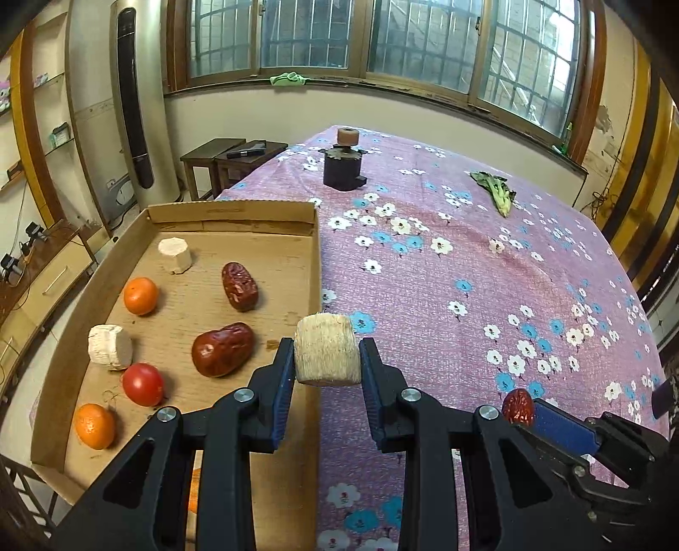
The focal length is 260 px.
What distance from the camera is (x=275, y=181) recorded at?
37.2cm

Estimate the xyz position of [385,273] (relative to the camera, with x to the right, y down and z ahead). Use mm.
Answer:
(61, -5, 266)

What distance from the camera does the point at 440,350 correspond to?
0.204m

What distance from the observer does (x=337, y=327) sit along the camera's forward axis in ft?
0.364

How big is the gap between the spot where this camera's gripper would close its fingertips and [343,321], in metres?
0.024

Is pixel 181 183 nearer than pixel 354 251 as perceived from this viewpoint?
No

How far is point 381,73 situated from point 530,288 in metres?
1.389

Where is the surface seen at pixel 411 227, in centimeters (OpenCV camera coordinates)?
(10.7, -6.3, 31.4)

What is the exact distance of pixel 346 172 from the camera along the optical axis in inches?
14.36

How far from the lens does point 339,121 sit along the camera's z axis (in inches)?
47.71

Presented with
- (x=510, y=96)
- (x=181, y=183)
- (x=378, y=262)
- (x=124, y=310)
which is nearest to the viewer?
(x=124, y=310)

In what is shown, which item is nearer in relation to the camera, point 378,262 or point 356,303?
point 356,303

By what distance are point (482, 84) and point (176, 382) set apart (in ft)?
5.308

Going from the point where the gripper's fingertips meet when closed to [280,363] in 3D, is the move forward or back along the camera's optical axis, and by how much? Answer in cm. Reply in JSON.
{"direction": "back", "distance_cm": 3.1}

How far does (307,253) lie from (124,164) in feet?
6.843

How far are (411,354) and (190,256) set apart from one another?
0.224 meters

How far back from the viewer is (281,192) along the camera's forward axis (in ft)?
1.154

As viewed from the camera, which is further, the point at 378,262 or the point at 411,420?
the point at 378,262

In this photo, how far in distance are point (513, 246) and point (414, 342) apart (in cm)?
26.3

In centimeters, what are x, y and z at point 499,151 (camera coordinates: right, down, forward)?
(88.0, -64.5, 100.5)

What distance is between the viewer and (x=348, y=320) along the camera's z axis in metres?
0.117

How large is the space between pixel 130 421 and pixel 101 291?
0.413 feet

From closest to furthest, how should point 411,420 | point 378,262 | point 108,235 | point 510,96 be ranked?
point 411,420, point 378,262, point 510,96, point 108,235

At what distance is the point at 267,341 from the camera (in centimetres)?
19.0

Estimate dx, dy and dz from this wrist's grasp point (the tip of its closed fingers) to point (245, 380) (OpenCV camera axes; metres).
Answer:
(-0.056, 0.036, 0.034)

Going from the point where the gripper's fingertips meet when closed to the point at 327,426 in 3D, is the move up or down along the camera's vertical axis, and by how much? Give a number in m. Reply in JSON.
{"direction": "down", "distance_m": 0.066}

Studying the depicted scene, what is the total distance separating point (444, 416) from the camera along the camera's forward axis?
0.214ft
